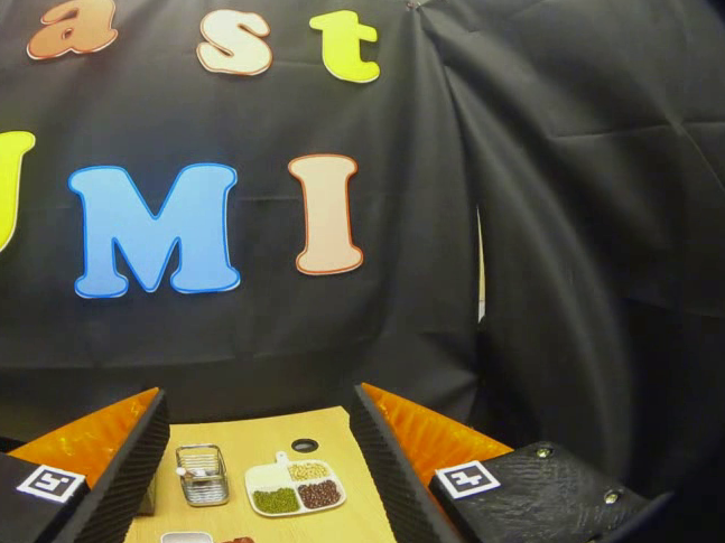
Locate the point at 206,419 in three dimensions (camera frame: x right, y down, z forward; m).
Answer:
(-0.314, 0.380, 0.670)

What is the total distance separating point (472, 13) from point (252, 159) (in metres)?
0.85

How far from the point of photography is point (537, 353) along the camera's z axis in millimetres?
731

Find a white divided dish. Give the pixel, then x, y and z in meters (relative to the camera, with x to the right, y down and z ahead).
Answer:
[295, 486], at (-0.077, 0.403, 0.485)

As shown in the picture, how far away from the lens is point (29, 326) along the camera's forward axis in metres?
0.47

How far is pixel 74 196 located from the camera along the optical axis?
50.5 cm

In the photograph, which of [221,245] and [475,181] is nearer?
[221,245]

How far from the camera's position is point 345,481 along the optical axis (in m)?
0.52

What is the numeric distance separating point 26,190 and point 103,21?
0.50 metres

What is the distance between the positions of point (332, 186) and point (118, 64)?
0.59m

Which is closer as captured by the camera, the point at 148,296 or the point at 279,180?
the point at 148,296

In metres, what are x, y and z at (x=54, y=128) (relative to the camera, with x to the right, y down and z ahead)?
(-0.594, -0.328, 0.457)

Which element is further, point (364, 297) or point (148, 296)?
point (364, 297)

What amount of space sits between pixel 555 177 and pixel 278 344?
744 mm

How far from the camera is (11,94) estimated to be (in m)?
0.38

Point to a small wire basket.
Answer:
(202, 474)

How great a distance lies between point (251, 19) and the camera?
658mm

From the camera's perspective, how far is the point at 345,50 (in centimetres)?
78.9

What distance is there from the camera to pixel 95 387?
0.55 m
